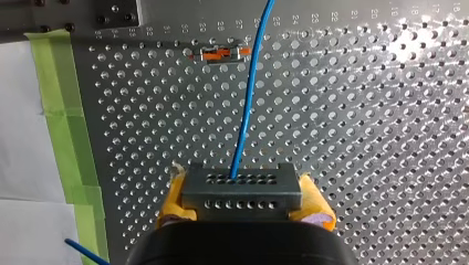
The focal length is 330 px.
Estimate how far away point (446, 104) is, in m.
0.36
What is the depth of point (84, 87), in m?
0.40
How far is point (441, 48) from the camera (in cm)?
34.7
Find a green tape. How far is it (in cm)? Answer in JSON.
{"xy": [51, 44], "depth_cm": 38.5}
